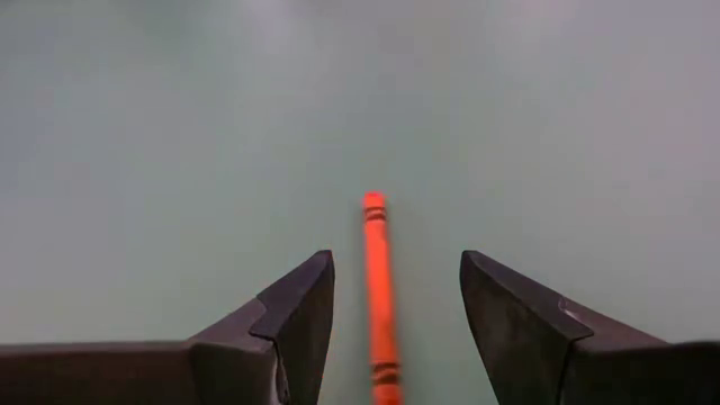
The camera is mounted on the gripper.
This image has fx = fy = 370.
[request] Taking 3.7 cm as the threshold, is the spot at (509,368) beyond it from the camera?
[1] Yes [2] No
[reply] 1
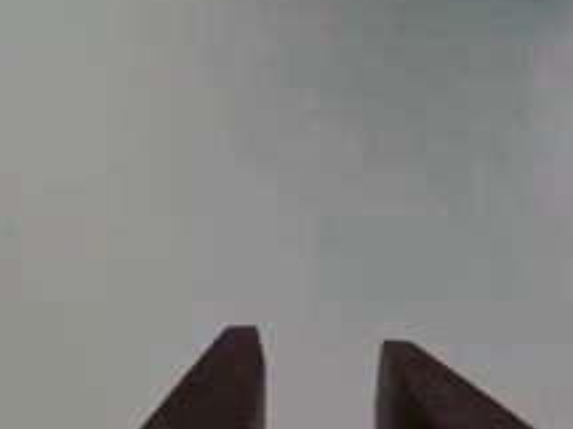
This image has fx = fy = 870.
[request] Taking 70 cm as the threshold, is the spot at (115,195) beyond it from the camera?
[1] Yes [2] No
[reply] 2
